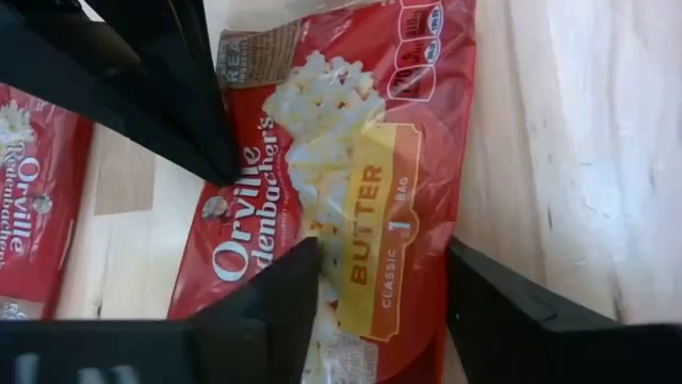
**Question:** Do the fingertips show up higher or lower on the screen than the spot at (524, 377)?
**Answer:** higher

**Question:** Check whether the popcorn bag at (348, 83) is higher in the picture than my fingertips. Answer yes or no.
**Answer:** yes

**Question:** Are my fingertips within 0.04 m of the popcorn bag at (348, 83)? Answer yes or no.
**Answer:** no

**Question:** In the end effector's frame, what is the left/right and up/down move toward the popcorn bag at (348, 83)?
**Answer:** left by 0.009 m / up by 0.050 m

